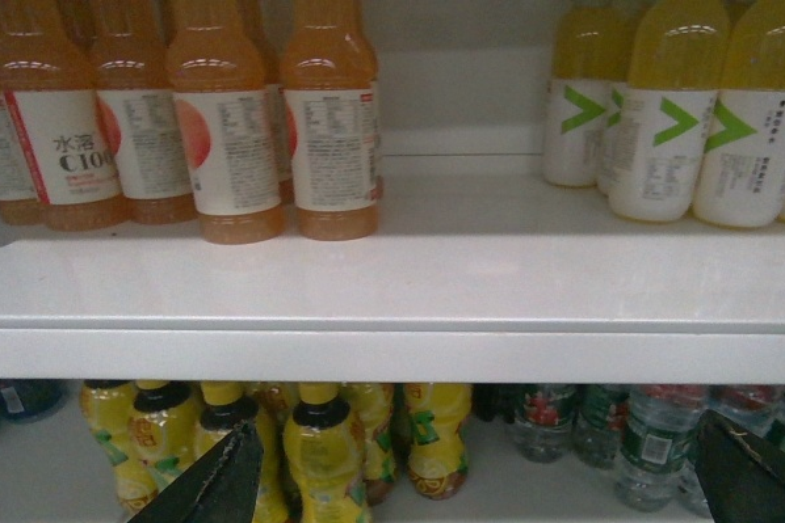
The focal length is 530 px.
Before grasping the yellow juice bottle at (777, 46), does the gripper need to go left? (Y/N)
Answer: N.
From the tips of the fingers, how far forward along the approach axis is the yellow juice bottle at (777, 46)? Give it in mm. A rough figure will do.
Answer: 329
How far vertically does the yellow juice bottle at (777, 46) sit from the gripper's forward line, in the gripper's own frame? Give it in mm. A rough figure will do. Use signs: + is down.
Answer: -54
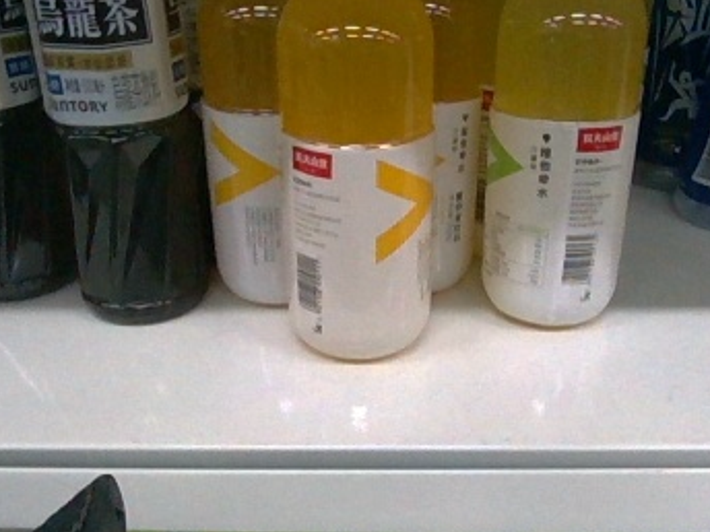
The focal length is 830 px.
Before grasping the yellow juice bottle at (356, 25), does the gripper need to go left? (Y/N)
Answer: Y.
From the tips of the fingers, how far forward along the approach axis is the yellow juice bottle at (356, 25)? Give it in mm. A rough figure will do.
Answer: 244
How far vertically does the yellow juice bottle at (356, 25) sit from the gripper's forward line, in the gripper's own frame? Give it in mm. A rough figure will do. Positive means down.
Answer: -10
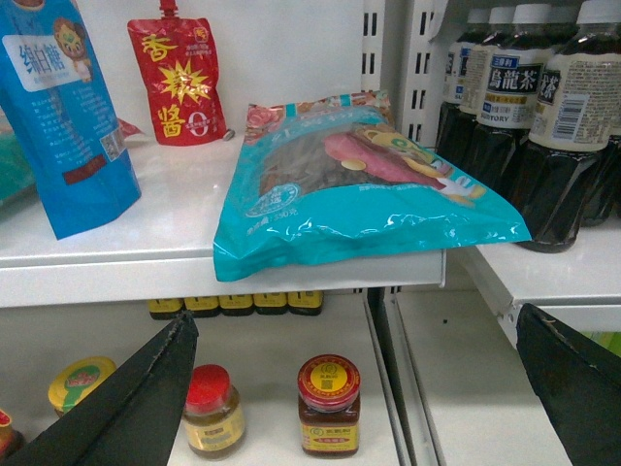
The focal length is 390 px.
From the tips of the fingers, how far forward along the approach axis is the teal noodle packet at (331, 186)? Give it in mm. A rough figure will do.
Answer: 186
